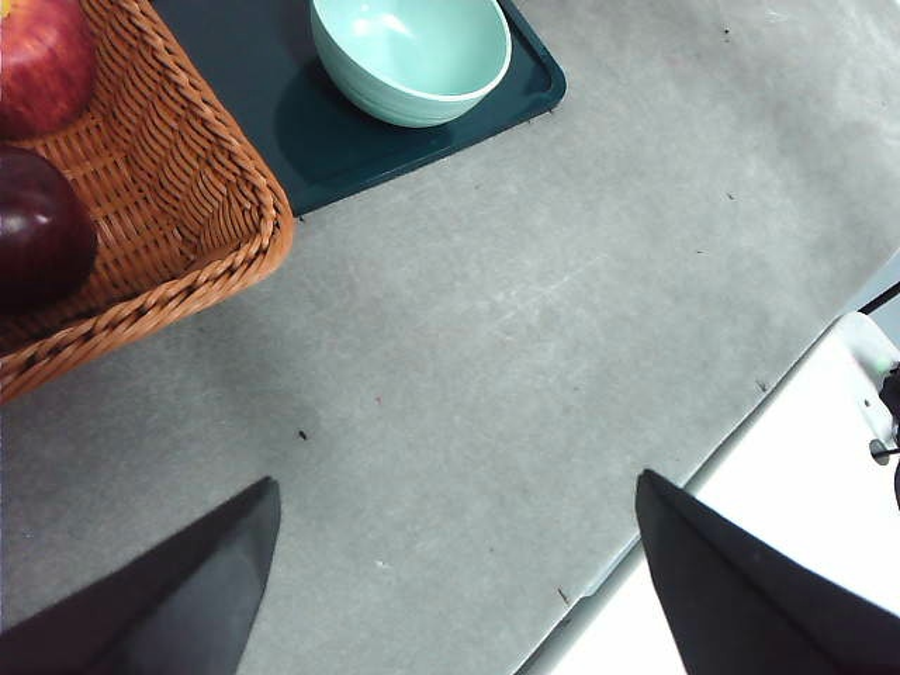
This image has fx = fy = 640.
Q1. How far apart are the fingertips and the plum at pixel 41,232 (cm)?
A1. 20.8 cm

